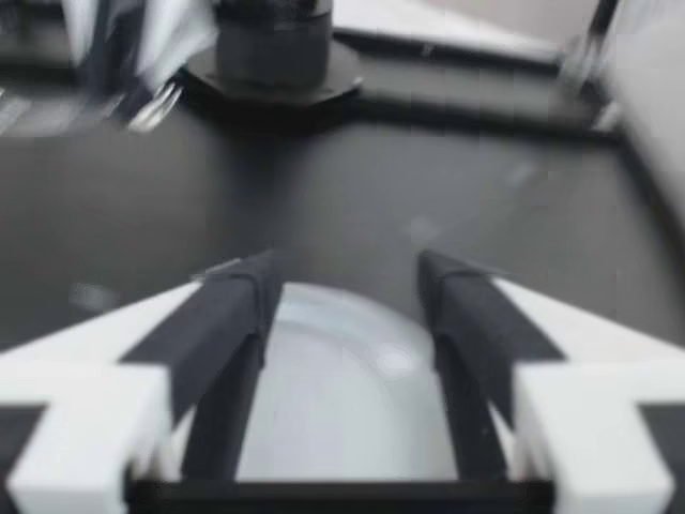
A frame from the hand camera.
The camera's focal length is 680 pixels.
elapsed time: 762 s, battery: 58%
Which is the more faraway one, the spot at pixel (200, 161) or the point at (343, 396)? Reply in plain English. Answer: When the spot at pixel (200, 161) and the point at (343, 396) are compared by camera distance, the farther is the spot at pixel (200, 161).
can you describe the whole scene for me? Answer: it's a blurry, mostly grey view of a dark surface, with two black and white gripper fingers reaching in from the bottom left and right. a pale, round-edged shape sits between the fingers. near the top there's a dark cylindrical object on a wider base, with some whitish, crumpled-looking stuff to its left.
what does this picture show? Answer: a pair of black and white gripper fingers on either side of a pale rounded object, over a dark surface with a black cylindrical thing in the background.
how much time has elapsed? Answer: 762 seconds have elapsed.
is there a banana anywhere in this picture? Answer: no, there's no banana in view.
